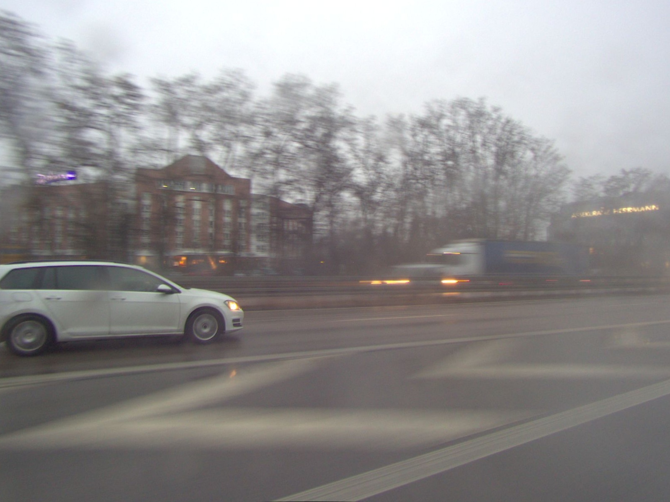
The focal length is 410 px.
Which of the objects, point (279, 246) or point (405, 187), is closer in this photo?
point (279, 246)

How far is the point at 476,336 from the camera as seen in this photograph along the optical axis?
334 inches

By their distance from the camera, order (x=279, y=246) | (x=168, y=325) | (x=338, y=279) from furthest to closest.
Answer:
(x=279, y=246) → (x=338, y=279) → (x=168, y=325)

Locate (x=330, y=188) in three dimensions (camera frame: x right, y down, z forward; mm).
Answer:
(-454, -5760, 39755)

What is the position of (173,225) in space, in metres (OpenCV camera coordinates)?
(-13.50, -2.05, 33.69)

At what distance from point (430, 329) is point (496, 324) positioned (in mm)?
1871

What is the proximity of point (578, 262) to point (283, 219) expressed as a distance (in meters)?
28.5

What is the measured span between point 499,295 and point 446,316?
918cm

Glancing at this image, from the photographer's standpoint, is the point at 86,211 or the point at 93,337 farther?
the point at 86,211

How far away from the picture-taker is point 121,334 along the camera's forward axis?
21.8 feet

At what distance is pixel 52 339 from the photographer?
608cm

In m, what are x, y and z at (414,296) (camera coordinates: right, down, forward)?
(3.71, 2.07, 19.55)

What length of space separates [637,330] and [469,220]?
37.4m

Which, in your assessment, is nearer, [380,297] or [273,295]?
[273,295]

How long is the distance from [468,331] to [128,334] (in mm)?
6870

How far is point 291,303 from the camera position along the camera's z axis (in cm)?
1645

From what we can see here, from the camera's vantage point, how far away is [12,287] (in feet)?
19.7

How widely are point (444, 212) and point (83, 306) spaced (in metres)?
41.8

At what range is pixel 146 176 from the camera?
30.0 m

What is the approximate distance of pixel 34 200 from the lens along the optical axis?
3006cm

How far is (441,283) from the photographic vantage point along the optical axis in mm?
19266

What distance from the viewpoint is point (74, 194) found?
3332 cm

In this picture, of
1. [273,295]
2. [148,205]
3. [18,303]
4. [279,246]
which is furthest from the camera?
[279,246]
